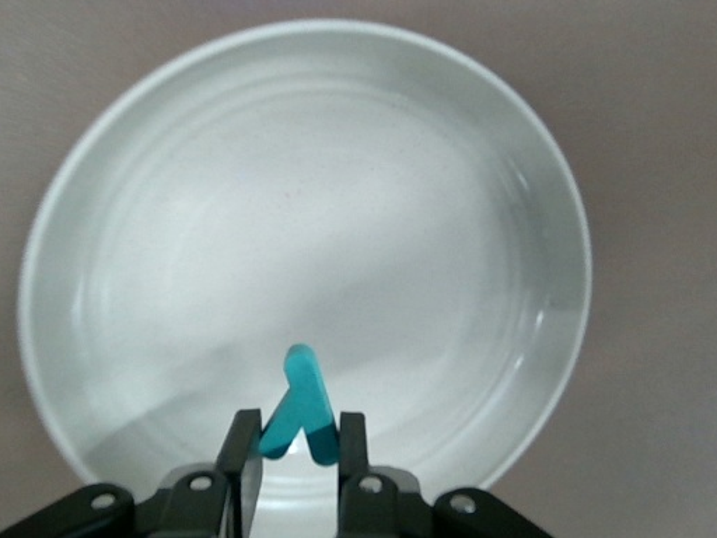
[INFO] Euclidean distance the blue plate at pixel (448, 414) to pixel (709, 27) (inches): not found
[INFO] beige plate in frame: YES
